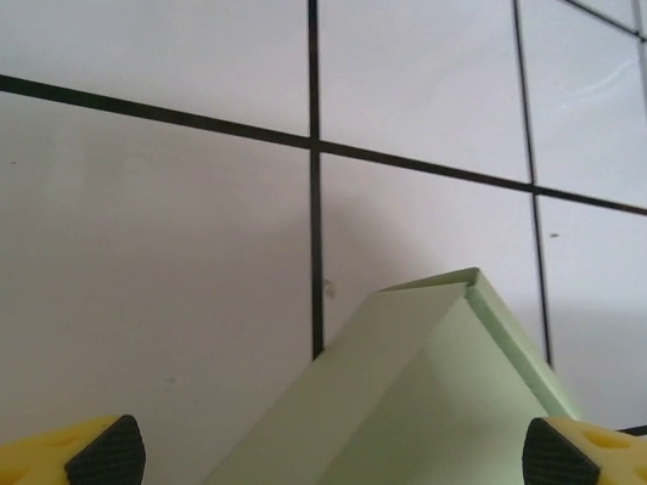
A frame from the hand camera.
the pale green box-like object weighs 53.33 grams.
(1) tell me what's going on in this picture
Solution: a gripper with yellow and black tips is held over a pale green box-like object on a light tiled surface.
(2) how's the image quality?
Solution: it's a bit soft and grainy, with dim, uneven light and soft shadows.
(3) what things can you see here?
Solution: a pale green box-like object, pale tiles with dark grout lines, and two yellow and black gripper tips.
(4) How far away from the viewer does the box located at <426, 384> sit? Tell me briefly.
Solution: Its depth is about 0.100 meters.
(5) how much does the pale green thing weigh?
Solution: 53.33 grams
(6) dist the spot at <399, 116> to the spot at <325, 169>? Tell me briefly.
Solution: My estimate is 0.038 meters.
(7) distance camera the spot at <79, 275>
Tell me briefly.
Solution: About 0.110 meters from the camera.
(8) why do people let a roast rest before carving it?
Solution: resting helps the meat hold on to its juices when it's cut.
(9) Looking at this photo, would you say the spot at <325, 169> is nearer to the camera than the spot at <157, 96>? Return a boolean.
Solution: False
